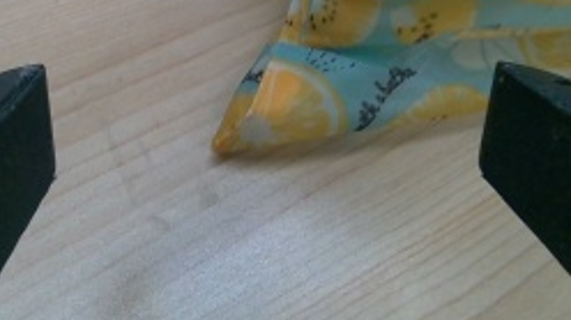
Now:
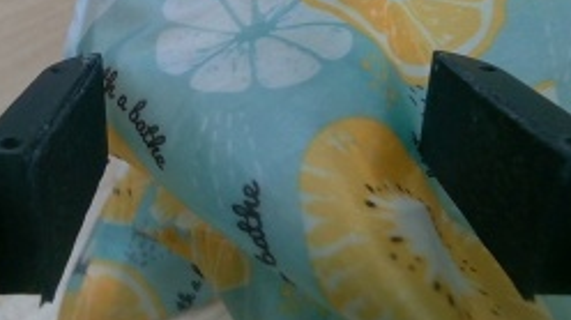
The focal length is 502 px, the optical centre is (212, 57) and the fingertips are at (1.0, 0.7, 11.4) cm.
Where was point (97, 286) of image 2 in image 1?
[279, 78]
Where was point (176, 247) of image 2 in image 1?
[360, 62]
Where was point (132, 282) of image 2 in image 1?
[315, 81]
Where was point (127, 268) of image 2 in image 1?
[309, 69]
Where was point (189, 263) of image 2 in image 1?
[373, 80]
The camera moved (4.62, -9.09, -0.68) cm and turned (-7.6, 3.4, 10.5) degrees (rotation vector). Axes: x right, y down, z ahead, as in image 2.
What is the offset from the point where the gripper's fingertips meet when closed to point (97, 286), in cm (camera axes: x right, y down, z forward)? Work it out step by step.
Same point in image 1: (279, 78)
Lens distortion: small
With the camera's turn undone = (279, 78) rotated by (7.6, -3.4, -10.5) degrees = (246, 2)
Parallax in y = 2 − 286 = -284 px
Pixels from centre = 2 − 57 = -55 px
Depth = (focal length × move down − pixels from centre × move ahead) ÷ parallax = (502 × (-9.09) − (-55) × (-0.68)) ÷ (-284) = (-4563.18 − 37.4) ÷ (-284) = -4600.58 ÷ (-284) = 16.2 cm
Right of the camera = (x − centre x) × depth ÷ focal length = (97 − 212) × 16.2 ÷ 502 = -3.7 cm
Down from the camera = (y − centre y) × depth ÷ focal length = (286 − 57) × 16.2 ÷ 502 = 7.4 cm
From the fingertips = (right, down, depth) − fingertips = (-3.7, 7.4, 16.2) − (1.0, 0.7, 11.4) = (-4.7, 6.7, 4.8) cm
Would the fingertips close on that exact spot? no
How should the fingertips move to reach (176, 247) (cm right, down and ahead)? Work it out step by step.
Same point in image 1: (360, 62)
Lens distortion: small
With the camera's turn undone = (360, 62) rotated by (7.6, -3.4, -10.5) degrees = (322, -28)
Parallax in y = -28 − 247 = -275 px
Pixels from centre = -28 − 57 = -85 px
Depth = (focal length × move down − pixels from centre × move ahead) ÷ parallax = (502 × (-9.09) − (-85) × (-0.68)) ÷ (-275) = (-4563.18 − 57.8) ÷ (-275) = -4620.98 ÷ (-275) = 16.8 cm
Right of the camera = (x − centre x) × depth ÷ focal length = (176 − 212) × 16.8 ÷ 502 = -1.2 cm
Down from the camera = (y − centre y) × depth ÷ focal length = (247 − 57) × 16.8 ÷ 502 = 6.4 cm
From the fingertips = (right, down, depth) − fingertips = (-1.2, 6.4, 16.8) − (1.0, 0.7, 11.4) = (-2.2, 5.7, 5.4) cm
Would the fingertips close on that exact spot? no
